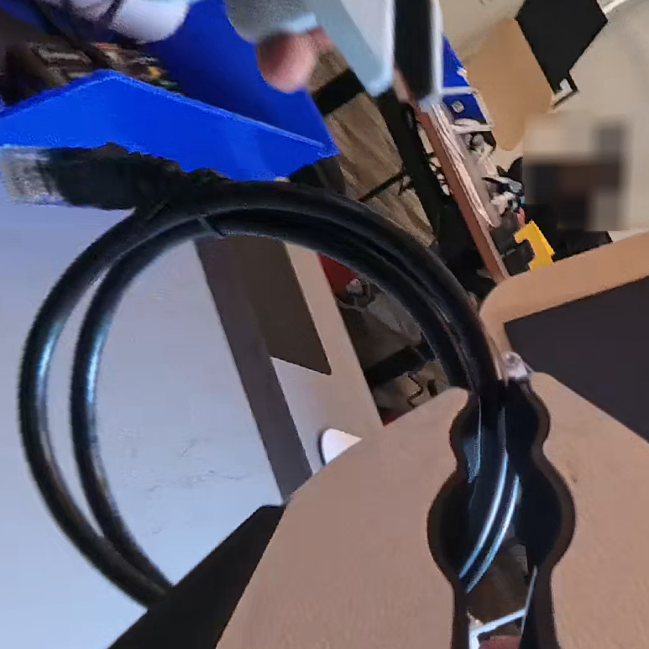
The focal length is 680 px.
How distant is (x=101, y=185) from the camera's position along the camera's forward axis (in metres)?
0.17

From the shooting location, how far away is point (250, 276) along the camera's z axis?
0.59 metres

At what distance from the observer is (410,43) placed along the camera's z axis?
0.18m

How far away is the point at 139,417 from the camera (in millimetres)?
400

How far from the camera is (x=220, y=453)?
0.43 metres

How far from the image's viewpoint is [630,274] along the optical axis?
0.51 metres
